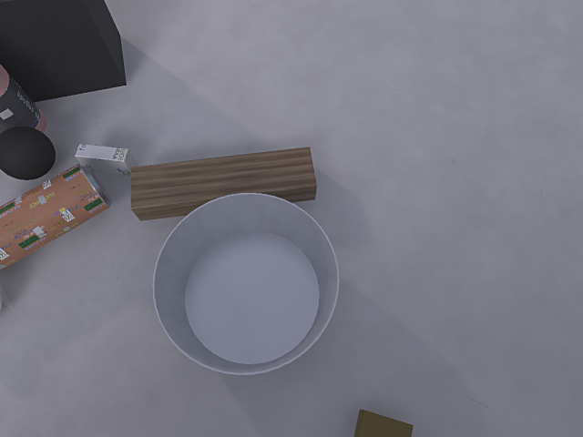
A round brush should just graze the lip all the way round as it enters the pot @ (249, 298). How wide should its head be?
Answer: about 15.5 cm
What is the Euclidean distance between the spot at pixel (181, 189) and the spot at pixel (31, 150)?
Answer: about 15.8 cm
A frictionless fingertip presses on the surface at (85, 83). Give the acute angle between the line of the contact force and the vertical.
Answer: about 90°
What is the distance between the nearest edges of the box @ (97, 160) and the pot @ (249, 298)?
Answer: about 11.3 cm
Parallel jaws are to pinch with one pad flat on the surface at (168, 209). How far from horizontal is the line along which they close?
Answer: about 0°
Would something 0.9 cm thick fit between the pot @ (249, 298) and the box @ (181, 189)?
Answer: yes
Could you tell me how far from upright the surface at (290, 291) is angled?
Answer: about 90°
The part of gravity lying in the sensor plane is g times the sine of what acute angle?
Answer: about 23°
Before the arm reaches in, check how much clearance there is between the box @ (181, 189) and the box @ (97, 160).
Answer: about 1.0 cm
